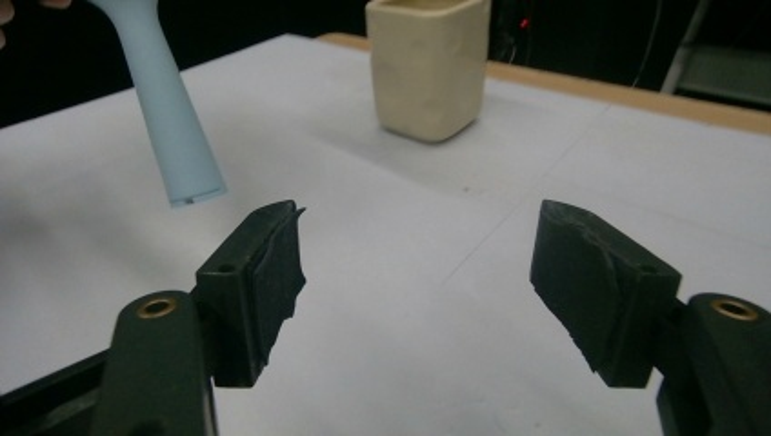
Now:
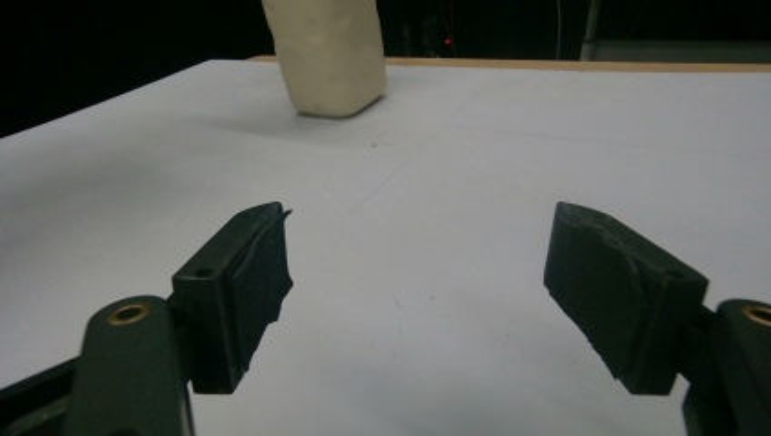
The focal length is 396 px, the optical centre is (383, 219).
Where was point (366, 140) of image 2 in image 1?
[457, 180]
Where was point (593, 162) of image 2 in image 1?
[723, 265]
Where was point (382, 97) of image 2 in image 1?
[474, 122]
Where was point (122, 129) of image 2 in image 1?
[200, 114]
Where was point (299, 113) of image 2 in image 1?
[383, 127]
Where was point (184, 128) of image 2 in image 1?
[262, 123]
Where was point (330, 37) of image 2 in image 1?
[436, 62]
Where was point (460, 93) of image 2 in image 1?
[562, 132]
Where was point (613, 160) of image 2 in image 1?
[748, 268]
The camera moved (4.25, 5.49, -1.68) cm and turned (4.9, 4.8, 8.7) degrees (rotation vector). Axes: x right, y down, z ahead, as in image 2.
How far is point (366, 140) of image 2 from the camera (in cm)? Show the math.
Same point in image 1: (457, 180)
Lens distortion: small
Without the rotation = (457, 180) rotated by (-4.9, -4.8, -8.7) degrees = (419, 206)
Disparity in y = 206 − 140 = 66 px
Pixels from centre = 206 − 219 = -13 px
Depth = (focal length × move down − pixels from centre × move ahead) ÷ disparity = (396 × 5.49 − (-13) × (-1.68)) ÷ 66 = (2174.04 − 21.84) ÷ 66 = 2152.2 ÷ 66 = 32.6 cm
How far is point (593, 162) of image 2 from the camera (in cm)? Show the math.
Same point in image 1: (723, 265)
Lens distortion: small
Without the rotation = (723, 265) rotated by (-4.9, -4.8, -8.7) degrees = (677, 249)
Disparity in y = 249 − 162 = 87 px
Pixels from centre = 249 − 219 = 30 px
Depth = (focal length × move down − pixels from centre × move ahead) ÷ disparity = (396 × 5.49 − 30 × (-1.68)) ÷ 87 = (2174.04 − (-50.4)) ÷ 87 = 2224.44 ÷ 87 = 25.6 cm
